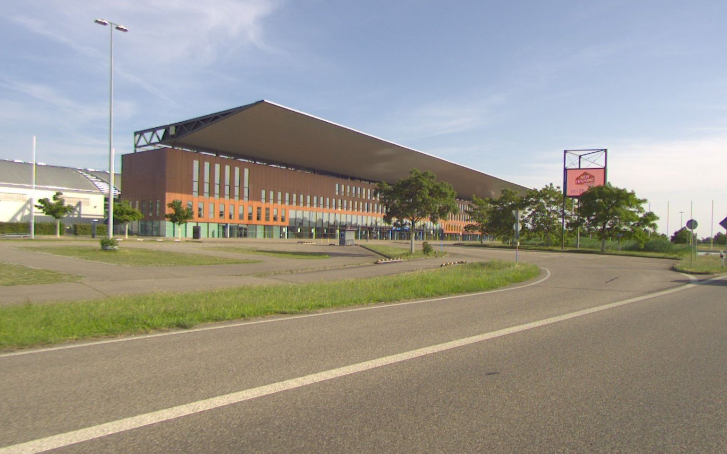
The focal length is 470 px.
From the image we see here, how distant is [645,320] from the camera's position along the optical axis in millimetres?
9343

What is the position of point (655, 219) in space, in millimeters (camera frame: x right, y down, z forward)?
(38725, -978, 63996)

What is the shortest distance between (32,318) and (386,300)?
305 inches

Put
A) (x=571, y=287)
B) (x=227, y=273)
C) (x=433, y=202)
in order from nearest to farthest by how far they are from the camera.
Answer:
(x=571, y=287) → (x=227, y=273) → (x=433, y=202)

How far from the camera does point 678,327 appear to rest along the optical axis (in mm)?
8508

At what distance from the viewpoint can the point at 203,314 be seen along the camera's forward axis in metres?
9.22

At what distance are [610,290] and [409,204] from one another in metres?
32.3

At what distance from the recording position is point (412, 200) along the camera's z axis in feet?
158

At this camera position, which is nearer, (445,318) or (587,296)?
(445,318)

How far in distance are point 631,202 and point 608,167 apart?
398 inches

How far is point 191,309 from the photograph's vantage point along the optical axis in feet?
31.6

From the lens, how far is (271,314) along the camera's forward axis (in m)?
9.70

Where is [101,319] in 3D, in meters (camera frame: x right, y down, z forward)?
(-4.77, 1.61, 8.31)

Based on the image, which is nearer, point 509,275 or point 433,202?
point 509,275

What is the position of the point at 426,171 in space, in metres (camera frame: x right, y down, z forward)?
(6.50, -5.49, 48.60)

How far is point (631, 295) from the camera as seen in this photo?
1380cm

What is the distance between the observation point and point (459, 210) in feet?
160

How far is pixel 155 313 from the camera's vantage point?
9.23 meters

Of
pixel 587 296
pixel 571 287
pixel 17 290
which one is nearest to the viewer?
pixel 587 296

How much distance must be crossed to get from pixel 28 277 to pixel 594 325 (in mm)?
23464

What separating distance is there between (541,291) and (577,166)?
214ft

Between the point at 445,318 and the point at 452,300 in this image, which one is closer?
the point at 445,318

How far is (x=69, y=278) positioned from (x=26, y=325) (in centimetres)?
1650
